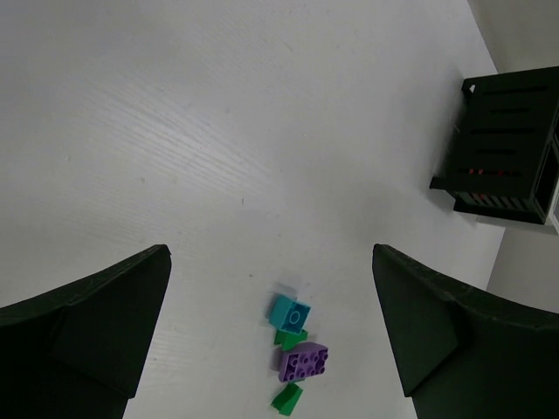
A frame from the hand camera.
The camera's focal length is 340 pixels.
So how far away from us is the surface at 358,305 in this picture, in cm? 44.9 centimeters
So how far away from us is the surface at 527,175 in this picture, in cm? 43.0 centimeters
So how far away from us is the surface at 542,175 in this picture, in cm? 49.5 centimeters
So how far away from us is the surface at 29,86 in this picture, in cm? 20.1 centimeters
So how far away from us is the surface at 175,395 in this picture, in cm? 29.7 centimeters
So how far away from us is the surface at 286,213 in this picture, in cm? 34.4 centimeters
